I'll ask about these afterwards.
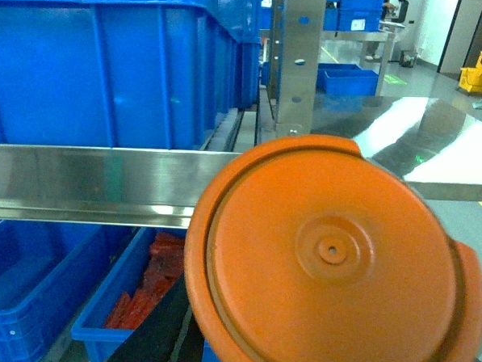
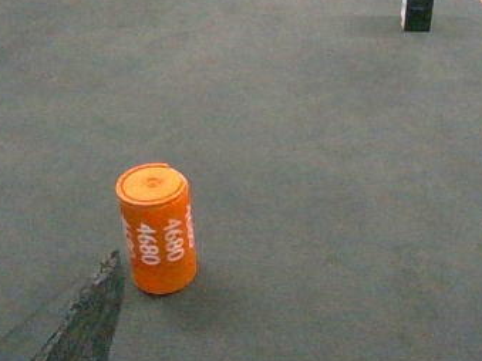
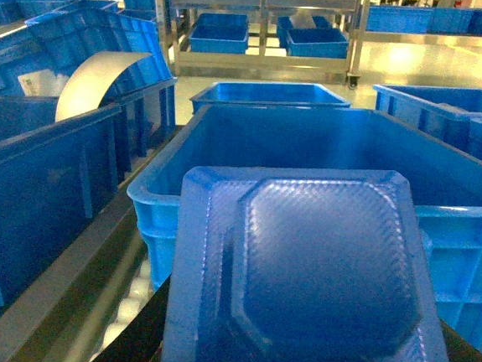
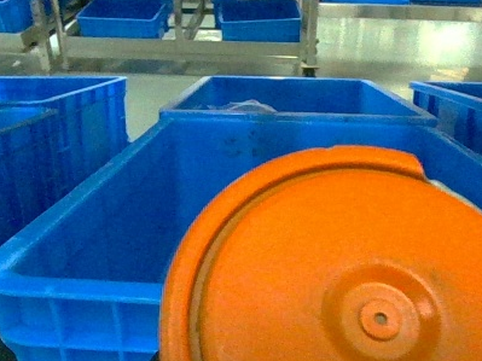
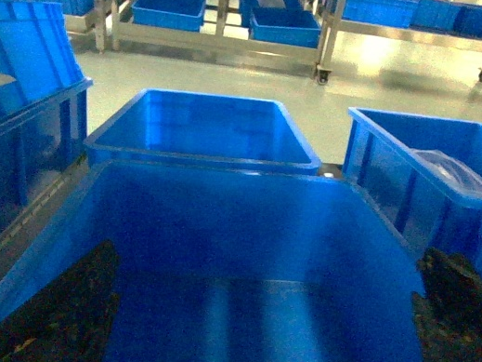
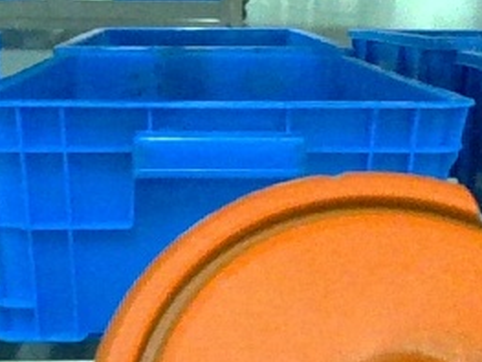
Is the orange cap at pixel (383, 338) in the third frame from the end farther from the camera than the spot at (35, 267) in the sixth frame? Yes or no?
no

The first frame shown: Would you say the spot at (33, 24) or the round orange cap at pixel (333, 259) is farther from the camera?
the spot at (33, 24)

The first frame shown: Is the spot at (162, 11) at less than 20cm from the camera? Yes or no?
no

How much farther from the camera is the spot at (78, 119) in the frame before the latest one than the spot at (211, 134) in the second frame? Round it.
20cm

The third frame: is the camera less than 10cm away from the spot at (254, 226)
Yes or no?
yes

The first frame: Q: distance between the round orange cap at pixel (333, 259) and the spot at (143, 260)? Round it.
~97cm

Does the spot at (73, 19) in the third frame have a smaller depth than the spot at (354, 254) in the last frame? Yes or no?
no

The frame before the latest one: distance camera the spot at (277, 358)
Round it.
~41cm

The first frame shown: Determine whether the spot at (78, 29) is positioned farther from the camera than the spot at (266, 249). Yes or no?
yes

